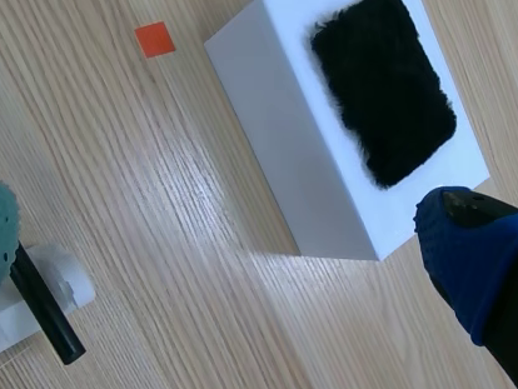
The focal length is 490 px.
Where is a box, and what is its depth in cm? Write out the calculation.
Location: (338, 214)
Edges: (257, 155), (449, 72)
Apparent size = √((449 - 257)² + (155 - 72)²) = 209 px
Actual size ≈ 12.7 cm
Distance = focal length · actual size / apparent size = 490 · 12.7 / 209 = 29.8 cm
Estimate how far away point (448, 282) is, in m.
0.099
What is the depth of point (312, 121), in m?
0.257
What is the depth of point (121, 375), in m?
0.274
